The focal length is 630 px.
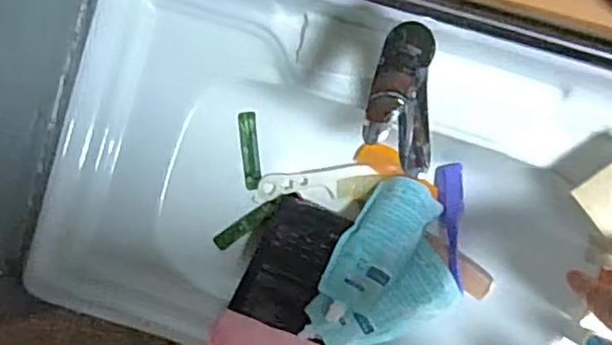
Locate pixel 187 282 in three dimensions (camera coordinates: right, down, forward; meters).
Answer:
(-0.159, 0.150, 0.844)

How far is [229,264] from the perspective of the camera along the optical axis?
0.859 m

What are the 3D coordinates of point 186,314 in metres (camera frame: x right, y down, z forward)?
(-0.163, 0.194, 0.844)

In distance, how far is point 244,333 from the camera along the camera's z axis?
0.771 metres

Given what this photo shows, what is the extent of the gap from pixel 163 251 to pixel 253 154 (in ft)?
0.586

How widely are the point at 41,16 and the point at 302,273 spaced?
1.430ft

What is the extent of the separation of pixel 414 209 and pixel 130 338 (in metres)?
0.939

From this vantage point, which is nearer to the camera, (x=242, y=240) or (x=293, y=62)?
(x=293, y=62)

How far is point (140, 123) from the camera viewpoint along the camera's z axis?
0.825 metres

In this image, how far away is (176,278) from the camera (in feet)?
2.754

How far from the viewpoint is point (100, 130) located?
0.816 metres

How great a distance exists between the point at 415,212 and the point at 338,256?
0.120 metres

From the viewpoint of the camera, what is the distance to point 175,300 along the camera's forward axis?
0.841 metres

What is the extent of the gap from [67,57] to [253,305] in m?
0.380

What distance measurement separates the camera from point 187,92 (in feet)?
2.694

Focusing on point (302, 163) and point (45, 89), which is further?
point (302, 163)

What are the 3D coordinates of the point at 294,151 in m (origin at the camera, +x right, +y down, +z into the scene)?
(-0.016, -0.027, 0.882)

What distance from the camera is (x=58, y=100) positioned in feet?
2.623

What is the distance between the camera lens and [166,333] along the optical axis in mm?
846

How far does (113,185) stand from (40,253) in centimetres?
12.2

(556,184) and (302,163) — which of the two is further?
(302,163)
